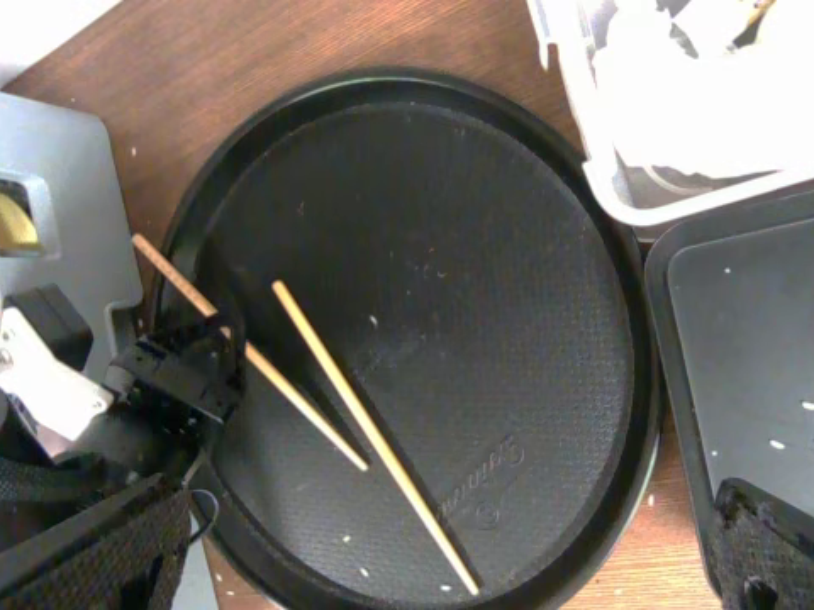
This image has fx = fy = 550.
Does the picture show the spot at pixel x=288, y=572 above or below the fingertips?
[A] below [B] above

[A]

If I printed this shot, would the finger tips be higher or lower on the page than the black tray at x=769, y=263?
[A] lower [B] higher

[A]

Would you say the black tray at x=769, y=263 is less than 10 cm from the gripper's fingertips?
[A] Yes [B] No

[B]

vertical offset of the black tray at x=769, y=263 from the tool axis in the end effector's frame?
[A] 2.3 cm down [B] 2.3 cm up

[A]

